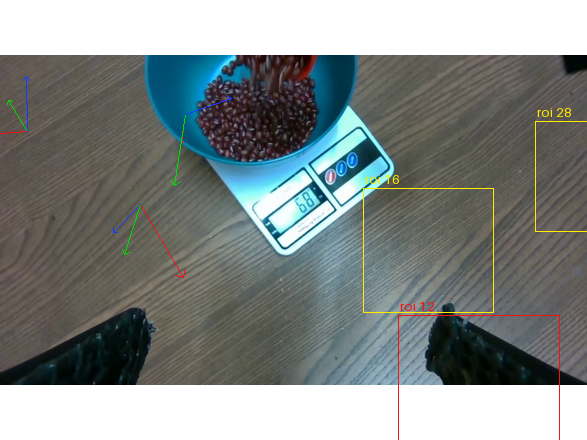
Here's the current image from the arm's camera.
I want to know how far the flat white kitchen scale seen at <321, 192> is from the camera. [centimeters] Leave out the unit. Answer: 30.4
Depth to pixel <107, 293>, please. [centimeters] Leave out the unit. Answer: 31.0
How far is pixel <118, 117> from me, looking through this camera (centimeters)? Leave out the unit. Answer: 33.5
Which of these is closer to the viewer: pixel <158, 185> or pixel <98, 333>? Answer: pixel <98, 333>
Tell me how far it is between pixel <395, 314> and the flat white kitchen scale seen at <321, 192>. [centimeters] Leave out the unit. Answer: 14.7
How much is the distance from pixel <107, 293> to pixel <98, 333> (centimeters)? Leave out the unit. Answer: 28.3
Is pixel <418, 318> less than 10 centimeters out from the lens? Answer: Nope
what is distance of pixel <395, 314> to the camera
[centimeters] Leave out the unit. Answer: 30.7
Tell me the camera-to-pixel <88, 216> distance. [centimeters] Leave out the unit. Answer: 32.1
